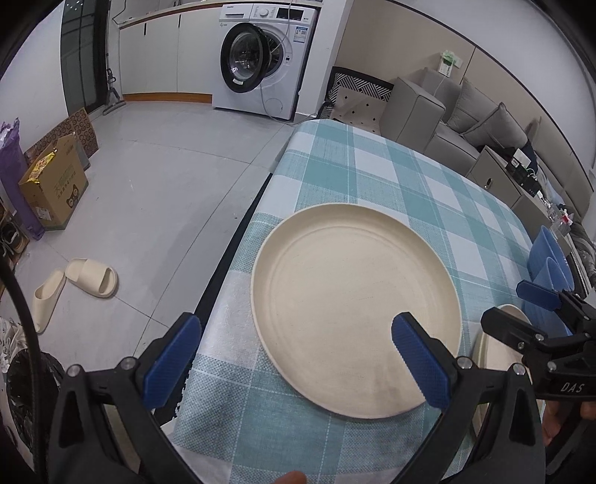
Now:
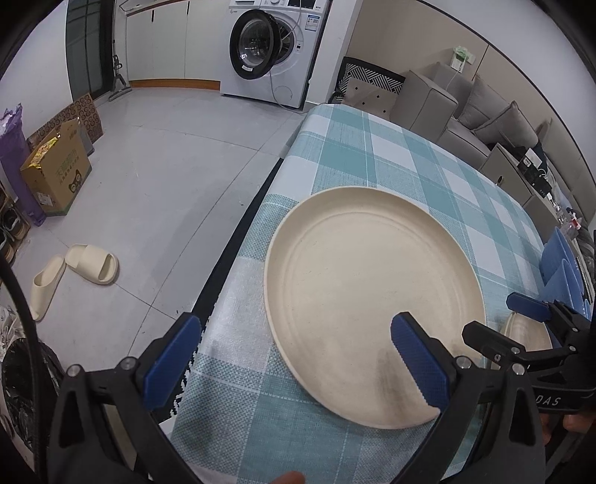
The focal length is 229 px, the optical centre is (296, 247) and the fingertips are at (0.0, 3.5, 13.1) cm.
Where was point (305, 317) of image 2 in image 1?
[290, 321]
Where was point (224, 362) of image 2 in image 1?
[219, 360]
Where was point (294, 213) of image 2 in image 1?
[278, 230]
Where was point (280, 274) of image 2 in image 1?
[265, 285]
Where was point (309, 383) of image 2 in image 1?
[293, 378]
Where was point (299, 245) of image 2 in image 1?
[283, 257]
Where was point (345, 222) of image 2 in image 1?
[325, 236]
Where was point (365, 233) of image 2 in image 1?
[344, 245]
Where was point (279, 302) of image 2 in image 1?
[265, 308]
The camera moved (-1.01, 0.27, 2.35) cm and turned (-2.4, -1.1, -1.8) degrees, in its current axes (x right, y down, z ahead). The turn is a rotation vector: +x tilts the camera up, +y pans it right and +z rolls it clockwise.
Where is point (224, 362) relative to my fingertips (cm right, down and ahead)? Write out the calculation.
Same point in image 1: (219, 360)
Lens distortion: too large to triangulate
Estimated depth ≈ 12.3 cm
Right of the camera ≈ -4.4 cm
Down from the camera ≈ 7.0 cm
Offset = (right, down, depth) - fingertips = (-4.4, 7.0, 12.3) - (0.0, 3.5, 13.1) = (-4.4, 3.5, -0.8) cm
Between the fingers? no
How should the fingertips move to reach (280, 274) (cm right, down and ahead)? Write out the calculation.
Same point in image 1: (265, 285)
Lens distortion: too large to triangulate
Estimated depth ≈ 15.3 cm
Right of the camera = (x - centre x) * depth / focal length = (280 - 296) * 15.3 / 229 = -1.1 cm
Down from the camera = (y - centre y) * depth / focal length = (274 - 247) * 15.3 / 229 = 1.8 cm
Offset = (right, down, depth) - fingertips = (-1.1, 1.8, 15.3) - (0.0, 3.5, 13.1) = (-1.1, -1.7, 2.2) cm
Between the fingers? no
